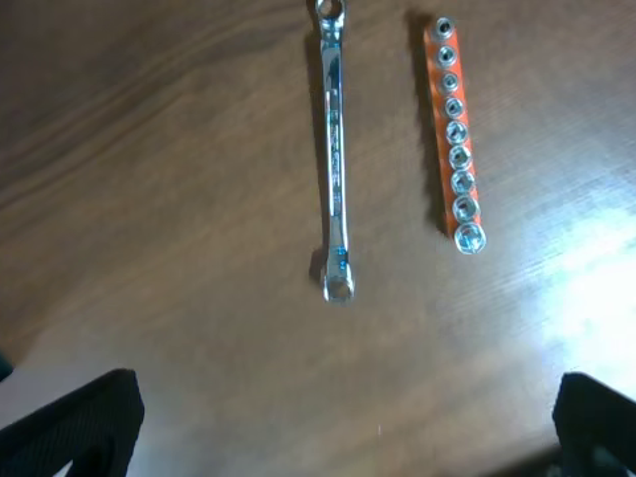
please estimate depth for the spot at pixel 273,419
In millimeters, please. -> 294 millimeters
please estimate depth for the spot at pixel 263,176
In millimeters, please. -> 251 millimeters
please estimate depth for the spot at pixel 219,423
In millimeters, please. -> 298 millimeters
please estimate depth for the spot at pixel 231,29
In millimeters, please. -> 231 millimeters
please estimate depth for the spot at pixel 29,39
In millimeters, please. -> 242 millimeters
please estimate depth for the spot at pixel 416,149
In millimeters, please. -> 239 millimeters
